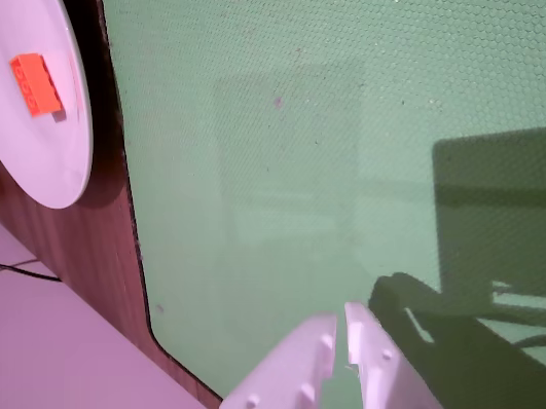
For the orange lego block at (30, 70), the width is 2 cm.
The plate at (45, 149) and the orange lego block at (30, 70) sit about 7 cm from each other.
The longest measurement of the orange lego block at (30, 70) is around 4 cm.
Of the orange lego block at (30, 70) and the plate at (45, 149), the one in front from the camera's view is the orange lego block.
